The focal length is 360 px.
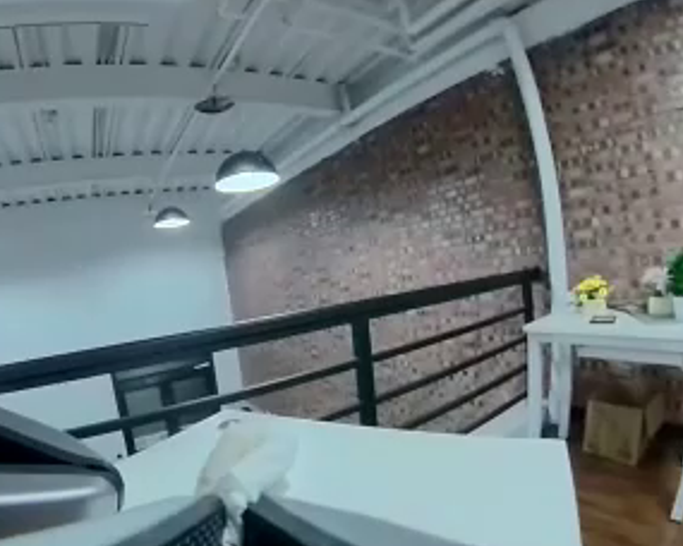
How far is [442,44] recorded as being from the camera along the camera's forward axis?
2.51 m

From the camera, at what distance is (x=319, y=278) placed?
4.11m

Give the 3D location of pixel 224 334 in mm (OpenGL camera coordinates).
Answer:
(-352, -185, -1048)

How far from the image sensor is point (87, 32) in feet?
5.81

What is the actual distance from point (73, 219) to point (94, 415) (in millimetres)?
2953

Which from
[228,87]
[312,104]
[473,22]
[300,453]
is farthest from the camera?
[312,104]

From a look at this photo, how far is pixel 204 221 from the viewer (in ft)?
18.53

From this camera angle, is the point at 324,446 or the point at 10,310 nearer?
the point at 324,446

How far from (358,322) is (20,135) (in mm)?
3570

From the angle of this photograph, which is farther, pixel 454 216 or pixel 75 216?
pixel 75 216

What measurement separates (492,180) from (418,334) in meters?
1.36

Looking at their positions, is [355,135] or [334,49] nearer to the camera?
[334,49]

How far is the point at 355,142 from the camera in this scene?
11.433 feet

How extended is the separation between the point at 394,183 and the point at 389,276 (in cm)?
81.4

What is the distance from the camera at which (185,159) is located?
4196 millimetres

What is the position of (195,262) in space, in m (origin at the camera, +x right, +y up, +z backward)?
(-2.318, 0.209, -5.503)

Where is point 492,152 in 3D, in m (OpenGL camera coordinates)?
(1.061, 0.835, -2.539)

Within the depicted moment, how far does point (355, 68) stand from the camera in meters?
3.19

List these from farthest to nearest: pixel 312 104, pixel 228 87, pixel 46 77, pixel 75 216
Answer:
1. pixel 75 216
2. pixel 312 104
3. pixel 228 87
4. pixel 46 77

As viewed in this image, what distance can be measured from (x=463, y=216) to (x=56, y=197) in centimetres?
515.4

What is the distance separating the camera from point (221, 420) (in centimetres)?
83.5

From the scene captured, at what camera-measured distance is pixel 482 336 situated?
2730 millimetres

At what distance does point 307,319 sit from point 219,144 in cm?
368.6
